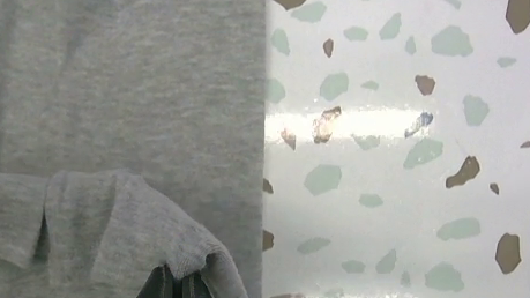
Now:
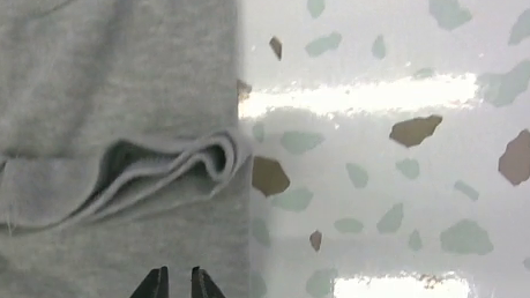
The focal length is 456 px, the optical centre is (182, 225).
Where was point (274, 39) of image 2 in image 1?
out of view
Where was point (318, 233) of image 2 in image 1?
[330, 41]
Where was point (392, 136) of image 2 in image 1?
out of view
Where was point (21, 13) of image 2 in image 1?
out of view
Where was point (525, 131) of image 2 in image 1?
out of view
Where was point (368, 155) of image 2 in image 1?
out of view
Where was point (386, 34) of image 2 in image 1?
out of view
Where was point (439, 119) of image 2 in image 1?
out of view
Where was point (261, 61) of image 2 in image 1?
out of view
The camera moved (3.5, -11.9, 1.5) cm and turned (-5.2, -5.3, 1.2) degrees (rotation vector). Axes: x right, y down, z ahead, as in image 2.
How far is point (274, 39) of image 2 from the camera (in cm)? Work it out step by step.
Same point in image 1: out of view, so can't triangulate
Depth ≈ 18.5 cm
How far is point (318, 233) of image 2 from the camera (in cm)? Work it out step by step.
Same point in image 1: (330, 41)
Lens distortion: small
Corrected for the turn = (330, 41) rotated by (5.2, 5.3, -1.2) degrees = (381, -21)
Disparity in y = -21 - 233 = -254 px
Pixels from centre = -21 - 225 = -246 px
Depth = (focal length * move down - pixels from centre * move ahead) / disparity = (456 * (-11.9) - (-246) * 1.5) / (-254) = (-5426.4 - (-369)) / (-254) = -5057.4 / (-254) = 19.9 cm
